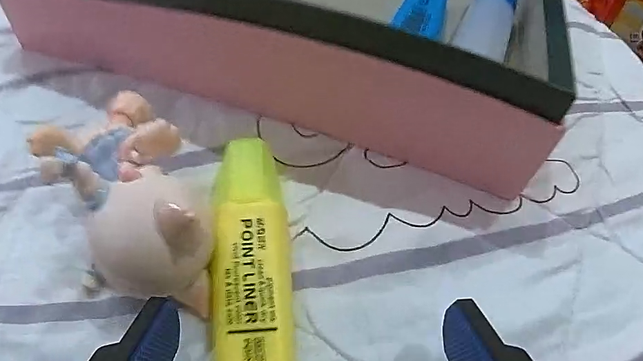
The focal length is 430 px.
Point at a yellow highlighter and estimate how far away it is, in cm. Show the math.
Location: (253, 288)
Endpoints: (213, 289), (291, 285)
Span in the image = sqrt((291 - 213)^2 + (289 - 285)^2) = 78 px
Actual span ≈ 2.4 cm
Depth = focal length * actual span / span in the image = 430 * 2.4 / 78 = 13.2 cm
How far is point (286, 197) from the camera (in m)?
0.157
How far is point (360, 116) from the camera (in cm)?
15.9
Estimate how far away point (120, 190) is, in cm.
11.2
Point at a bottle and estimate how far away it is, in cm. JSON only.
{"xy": [483, 32], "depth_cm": 18.1}
